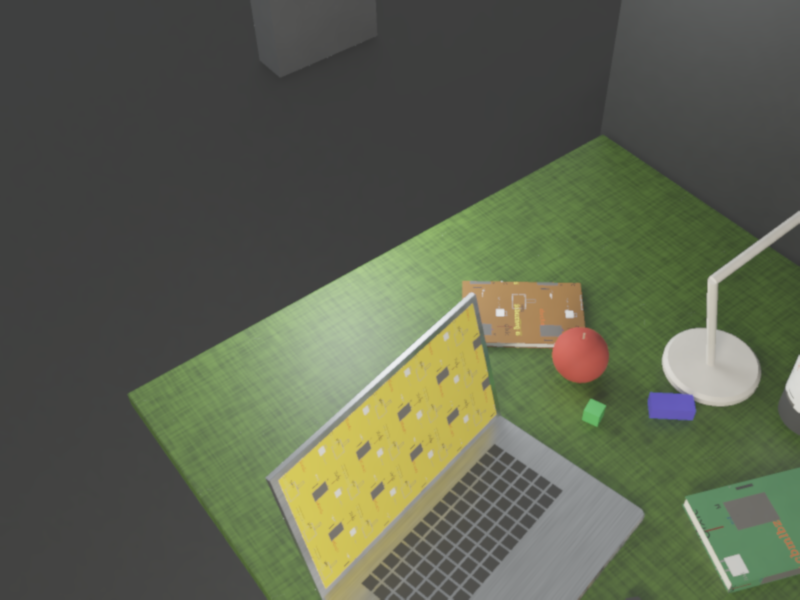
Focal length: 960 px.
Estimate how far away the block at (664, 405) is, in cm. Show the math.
True span ≈ 6.2 cm
Edge pixels: (648, 405), (694, 407)
Apparent span = sqrt((694 - 648)^2 + (407 - 405)^2) = 46 px
Depth = focal length * true span / apparent span = 960 * 6.2 / 46 = 129.4 cm
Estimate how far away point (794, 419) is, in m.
1.285
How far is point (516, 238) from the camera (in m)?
1.566
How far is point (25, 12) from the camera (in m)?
3.744
